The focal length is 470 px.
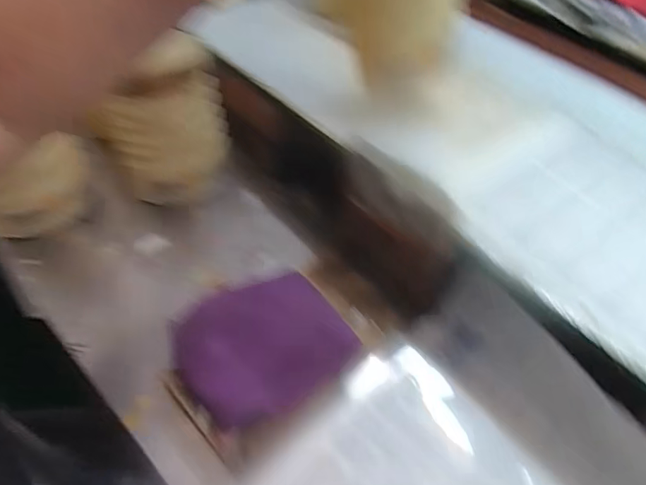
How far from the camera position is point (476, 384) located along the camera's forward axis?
17.43 inches

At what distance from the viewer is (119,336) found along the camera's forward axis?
0.466m

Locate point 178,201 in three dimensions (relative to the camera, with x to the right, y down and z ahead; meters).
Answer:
(-0.164, -0.047, 0.554)

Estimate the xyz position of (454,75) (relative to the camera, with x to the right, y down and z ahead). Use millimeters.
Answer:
(148, -187, 518)

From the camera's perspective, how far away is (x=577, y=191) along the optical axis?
432mm

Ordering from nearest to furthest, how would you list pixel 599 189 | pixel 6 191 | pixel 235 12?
pixel 599 189, pixel 6 191, pixel 235 12

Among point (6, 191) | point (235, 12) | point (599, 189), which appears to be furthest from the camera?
point (235, 12)

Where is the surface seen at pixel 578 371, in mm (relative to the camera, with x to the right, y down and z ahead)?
(224, 113, 396)

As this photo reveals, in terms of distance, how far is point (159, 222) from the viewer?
21.80 inches

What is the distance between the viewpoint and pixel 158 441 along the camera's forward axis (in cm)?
40.7

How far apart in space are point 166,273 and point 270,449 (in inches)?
8.72

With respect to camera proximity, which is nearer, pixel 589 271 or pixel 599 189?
pixel 589 271

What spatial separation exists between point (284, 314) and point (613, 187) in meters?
0.333

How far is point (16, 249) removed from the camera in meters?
0.514

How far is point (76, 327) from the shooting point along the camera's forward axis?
47.0 centimetres

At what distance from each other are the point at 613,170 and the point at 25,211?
1.931 ft

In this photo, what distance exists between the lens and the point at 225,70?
1.705 feet

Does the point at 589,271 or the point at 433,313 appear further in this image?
the point at 433,313

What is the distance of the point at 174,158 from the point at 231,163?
0.116 metres

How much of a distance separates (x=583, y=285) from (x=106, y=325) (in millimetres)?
438

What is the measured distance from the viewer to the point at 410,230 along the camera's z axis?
421mm

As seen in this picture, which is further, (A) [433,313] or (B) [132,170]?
(B) [132,170]

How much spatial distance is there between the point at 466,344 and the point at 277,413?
0.191 meters
